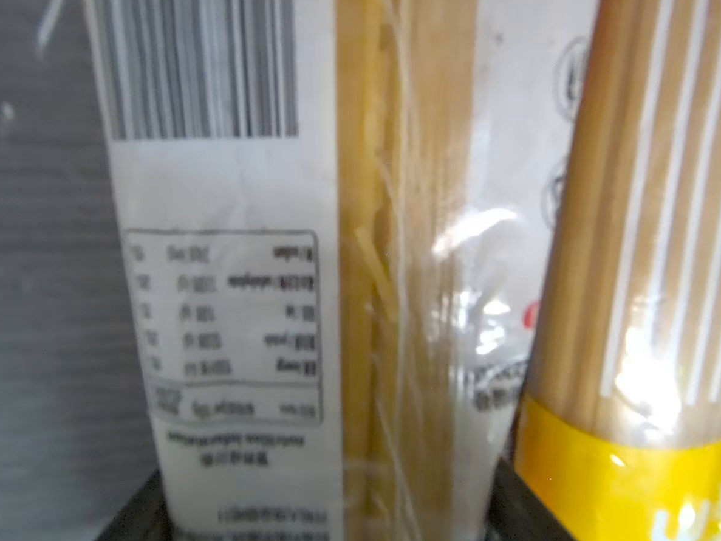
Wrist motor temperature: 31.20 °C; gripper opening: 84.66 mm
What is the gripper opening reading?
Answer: 84.66 mm
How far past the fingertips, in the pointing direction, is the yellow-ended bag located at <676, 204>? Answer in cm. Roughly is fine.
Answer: Still 1 centimeter.
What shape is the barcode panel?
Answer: It is roughly rectangular.
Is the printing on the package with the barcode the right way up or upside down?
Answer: It is upside down.
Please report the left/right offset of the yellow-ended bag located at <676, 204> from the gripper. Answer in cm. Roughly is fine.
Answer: For the yellow-ended bag located at <676, 204>: 7 centimeters right.
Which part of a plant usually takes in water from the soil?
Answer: The roots
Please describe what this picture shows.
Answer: A blurry close-up shows two packages of long, thin, tan sticks that look like dried noodles, one of them upside down with a barcode and a nutrition table, on a dark grey surface.
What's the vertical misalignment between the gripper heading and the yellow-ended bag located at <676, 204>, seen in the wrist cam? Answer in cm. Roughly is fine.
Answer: A correction of 6 centimeters up.
